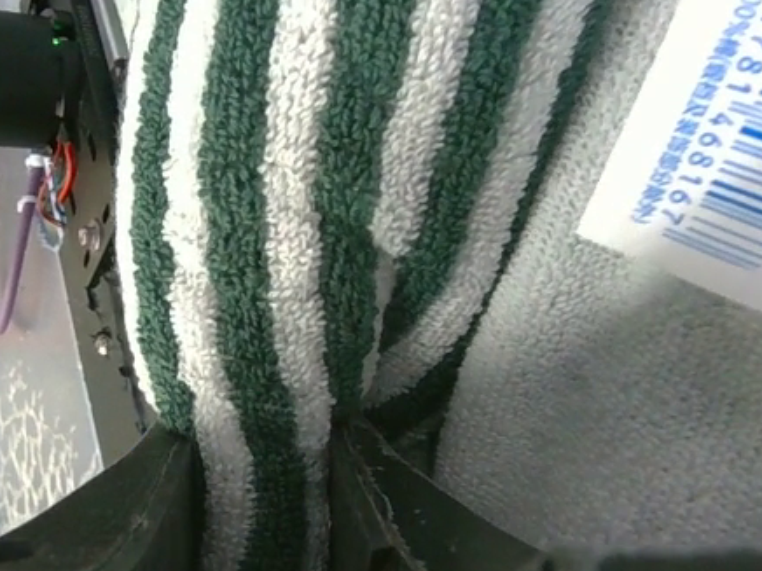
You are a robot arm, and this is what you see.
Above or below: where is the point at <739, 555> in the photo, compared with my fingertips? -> below
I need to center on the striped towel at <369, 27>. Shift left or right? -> right
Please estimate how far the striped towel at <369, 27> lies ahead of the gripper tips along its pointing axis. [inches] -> approx. 0.2 inches
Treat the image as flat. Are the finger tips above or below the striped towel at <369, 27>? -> below
